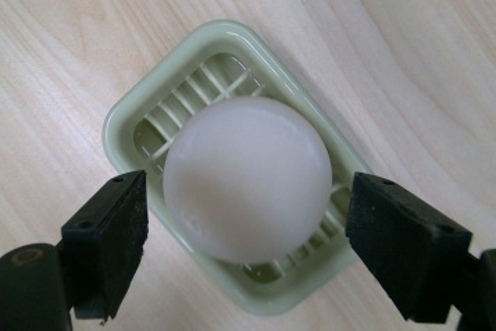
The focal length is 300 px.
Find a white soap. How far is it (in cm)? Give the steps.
Location: (246, 178)
Opposite edges: (205, 107), (289, 253)
Apparent size = √((289 − 205)² + (253 − 107)²) = 168 px
True size ≈ 6.4 cm
Distance = focal length × true size ÷ apparent size = 300 × 6.4 ÷ 168 = 11.4 cm
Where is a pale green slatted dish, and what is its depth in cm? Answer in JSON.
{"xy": [132, 116], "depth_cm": 13.4}
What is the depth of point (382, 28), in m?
0.148
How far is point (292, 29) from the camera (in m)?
0.152
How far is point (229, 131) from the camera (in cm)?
11.2
